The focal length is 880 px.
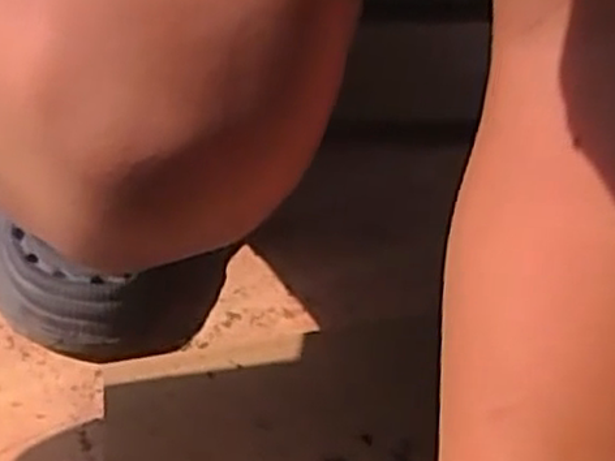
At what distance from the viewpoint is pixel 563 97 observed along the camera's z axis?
235 millimetres

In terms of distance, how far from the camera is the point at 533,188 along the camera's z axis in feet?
0.788

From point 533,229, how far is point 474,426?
0.192 feet

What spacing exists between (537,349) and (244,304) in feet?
1.321

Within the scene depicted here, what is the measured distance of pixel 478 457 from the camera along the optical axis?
0.828 feet

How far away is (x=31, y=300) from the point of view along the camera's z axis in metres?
0.575

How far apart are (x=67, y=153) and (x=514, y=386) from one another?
13.5 centimetres

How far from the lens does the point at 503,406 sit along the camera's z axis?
0.805 ft

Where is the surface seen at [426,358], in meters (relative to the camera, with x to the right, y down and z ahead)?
(0.078, 0.085, 0.593)

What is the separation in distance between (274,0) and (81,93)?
0.054 m

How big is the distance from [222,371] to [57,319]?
0.114 metres

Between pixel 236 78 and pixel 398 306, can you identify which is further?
pixel 398 306

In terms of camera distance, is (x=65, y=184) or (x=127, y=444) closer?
(x=65, y=184)

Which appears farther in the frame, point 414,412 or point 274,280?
point 274,280

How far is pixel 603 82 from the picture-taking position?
8.95 inches

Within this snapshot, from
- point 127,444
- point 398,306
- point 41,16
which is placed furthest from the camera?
point 398,306

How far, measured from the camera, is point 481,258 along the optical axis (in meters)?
0.256

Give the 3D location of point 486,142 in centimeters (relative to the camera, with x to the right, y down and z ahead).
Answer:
(5.2, -2.6, 26.5)

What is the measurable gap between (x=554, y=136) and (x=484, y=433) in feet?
0.273

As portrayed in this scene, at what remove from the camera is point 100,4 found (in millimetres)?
220

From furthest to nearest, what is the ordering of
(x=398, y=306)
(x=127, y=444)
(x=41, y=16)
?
(x=398, y=306)
(x=127, y=444)
(x=41, y=16)

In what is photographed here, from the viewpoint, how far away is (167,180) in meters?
0.237

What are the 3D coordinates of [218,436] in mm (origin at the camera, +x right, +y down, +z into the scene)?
(-54, 124, 527)
